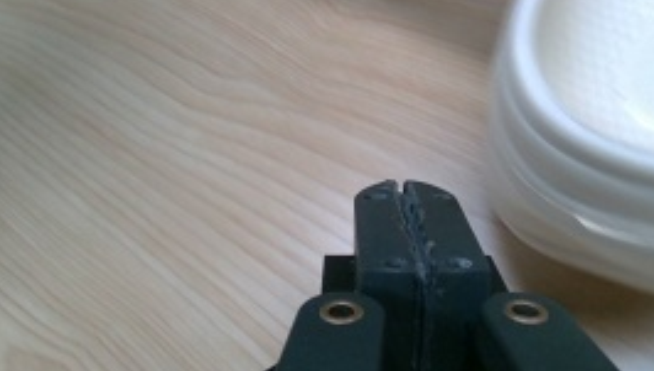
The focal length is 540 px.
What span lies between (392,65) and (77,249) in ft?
0.446

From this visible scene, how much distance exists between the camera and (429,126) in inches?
7.29

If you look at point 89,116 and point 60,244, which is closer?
point 60,244

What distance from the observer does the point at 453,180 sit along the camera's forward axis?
0.172m

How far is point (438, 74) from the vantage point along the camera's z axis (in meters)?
0.196

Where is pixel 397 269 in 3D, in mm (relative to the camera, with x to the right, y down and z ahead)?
(10, 12, 75)

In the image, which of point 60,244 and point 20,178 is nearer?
point 60,244

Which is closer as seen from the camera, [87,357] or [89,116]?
[87,357]

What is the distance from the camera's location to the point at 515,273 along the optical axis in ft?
0.493

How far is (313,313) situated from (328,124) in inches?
5.32

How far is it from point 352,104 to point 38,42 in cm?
17.7

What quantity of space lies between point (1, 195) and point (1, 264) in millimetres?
34

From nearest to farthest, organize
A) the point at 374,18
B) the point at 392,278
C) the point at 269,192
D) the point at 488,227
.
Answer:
the point at 392,278 → the point at 488,227 → the point at 269,192 → the point at 374,18

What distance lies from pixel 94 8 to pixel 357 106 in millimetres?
164

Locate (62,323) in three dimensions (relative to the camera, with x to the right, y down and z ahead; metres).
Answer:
(-0.090, 0.047, 0.186)

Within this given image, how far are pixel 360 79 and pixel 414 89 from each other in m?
0.022

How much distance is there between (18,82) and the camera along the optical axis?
0.265 m

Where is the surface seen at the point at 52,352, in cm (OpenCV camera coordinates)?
(-9.1, 5.6, 18.1)

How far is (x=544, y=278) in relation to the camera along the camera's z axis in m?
0.147

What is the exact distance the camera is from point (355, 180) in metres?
0.182

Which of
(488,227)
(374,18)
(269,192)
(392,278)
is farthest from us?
(374,18)

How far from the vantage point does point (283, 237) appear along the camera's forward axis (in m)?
0.179

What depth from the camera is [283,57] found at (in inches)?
8.78
